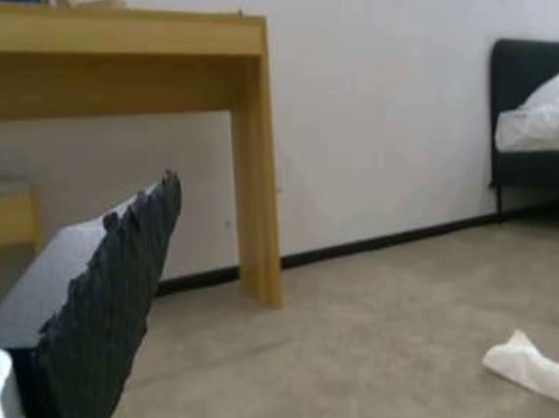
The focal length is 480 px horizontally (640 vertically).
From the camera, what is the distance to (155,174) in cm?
202.5

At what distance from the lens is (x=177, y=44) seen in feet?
5.322

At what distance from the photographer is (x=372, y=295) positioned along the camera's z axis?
1753mm

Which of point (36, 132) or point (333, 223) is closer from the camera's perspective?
point (36, 132)

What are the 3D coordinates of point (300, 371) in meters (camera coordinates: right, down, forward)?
(0.059, 0.314, 1.254)

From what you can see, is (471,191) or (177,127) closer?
(177,127)

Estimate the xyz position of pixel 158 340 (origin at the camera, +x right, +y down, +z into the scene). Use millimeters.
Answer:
(-373, 310, 1585)

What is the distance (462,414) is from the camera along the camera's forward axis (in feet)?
3.178

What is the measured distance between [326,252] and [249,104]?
0.750m

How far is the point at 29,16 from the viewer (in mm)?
1478

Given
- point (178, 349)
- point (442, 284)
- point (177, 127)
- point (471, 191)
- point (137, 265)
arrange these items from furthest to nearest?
point (471, 191) > point (177, 127) > point (442, 284) > point (178, 349) > point (137, 265)

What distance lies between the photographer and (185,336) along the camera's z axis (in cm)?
157.7

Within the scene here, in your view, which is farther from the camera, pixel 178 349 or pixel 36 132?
pixel 36 132

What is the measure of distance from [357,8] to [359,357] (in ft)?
4.895

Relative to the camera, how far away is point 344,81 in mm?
2317

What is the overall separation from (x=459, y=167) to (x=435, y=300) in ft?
3.798

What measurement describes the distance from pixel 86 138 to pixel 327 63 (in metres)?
1.069

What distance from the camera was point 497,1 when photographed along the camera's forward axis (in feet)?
8.827

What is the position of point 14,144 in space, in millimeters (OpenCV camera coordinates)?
(-941, -177, 1852)

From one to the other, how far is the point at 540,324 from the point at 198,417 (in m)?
0.968

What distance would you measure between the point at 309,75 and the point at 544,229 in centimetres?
139.7

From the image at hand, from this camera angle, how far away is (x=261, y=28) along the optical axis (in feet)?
5.615

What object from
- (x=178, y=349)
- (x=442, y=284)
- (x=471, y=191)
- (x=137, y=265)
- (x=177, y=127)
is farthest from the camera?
(x=471, y=191)
